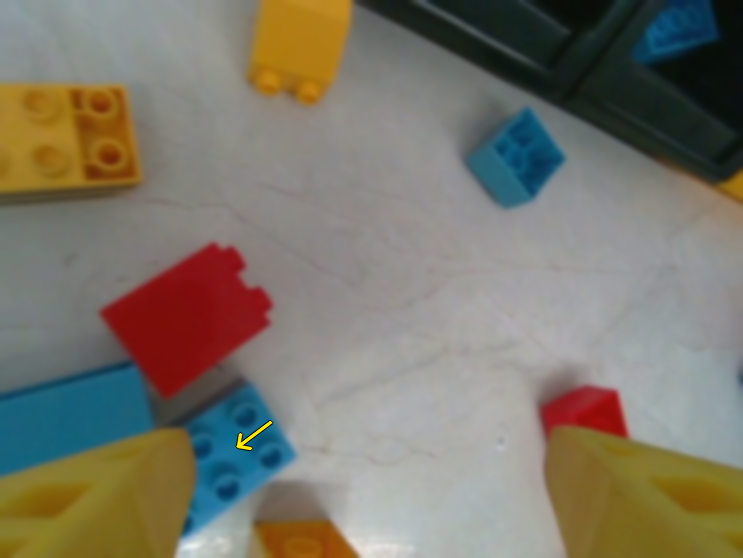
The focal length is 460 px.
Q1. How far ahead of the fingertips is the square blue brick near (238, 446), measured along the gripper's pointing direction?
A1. 42 millimetres

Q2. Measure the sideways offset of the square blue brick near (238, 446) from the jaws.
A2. 42 millimetres to the left

